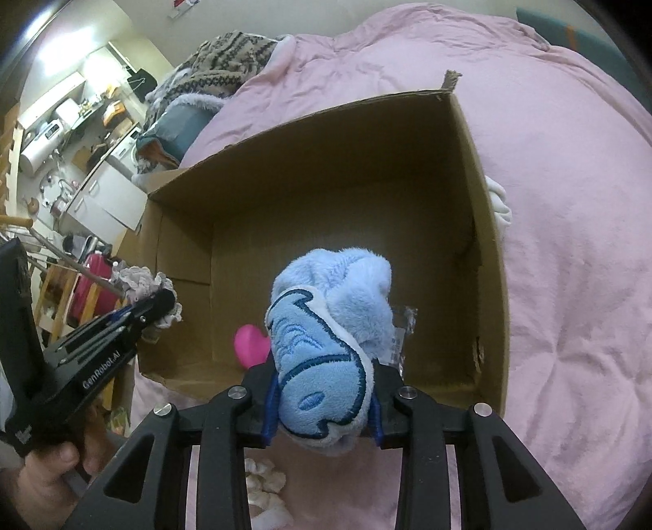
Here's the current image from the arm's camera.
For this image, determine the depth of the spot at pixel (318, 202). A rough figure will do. approximately 24 cm
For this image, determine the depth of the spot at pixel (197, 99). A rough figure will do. approximately 47 cm
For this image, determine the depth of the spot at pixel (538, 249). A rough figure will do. approximately 17 cm
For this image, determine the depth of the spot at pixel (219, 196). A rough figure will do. approximately 23 cm
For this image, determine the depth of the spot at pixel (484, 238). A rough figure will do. approximately 11 cm
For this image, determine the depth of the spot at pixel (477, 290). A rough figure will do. approximately 13 cm
